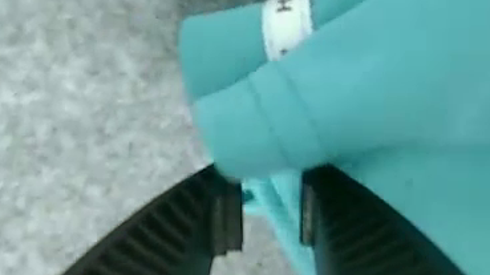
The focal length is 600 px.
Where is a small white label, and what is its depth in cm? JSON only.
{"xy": [287, 21], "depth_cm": 12.1}
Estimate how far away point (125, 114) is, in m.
0.142
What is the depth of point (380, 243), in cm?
10.0
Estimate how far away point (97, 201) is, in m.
0.149
